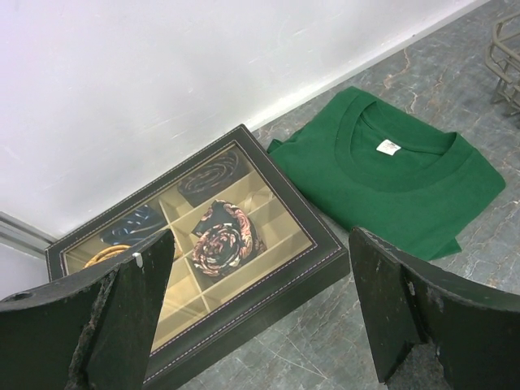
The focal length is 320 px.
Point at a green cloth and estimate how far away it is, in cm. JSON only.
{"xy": [418, 195], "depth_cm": 40.3}
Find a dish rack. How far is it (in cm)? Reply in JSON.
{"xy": [500, 65], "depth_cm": 50.2}
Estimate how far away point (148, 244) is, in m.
0.121
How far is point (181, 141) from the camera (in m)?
0.553
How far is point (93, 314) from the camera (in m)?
0.080
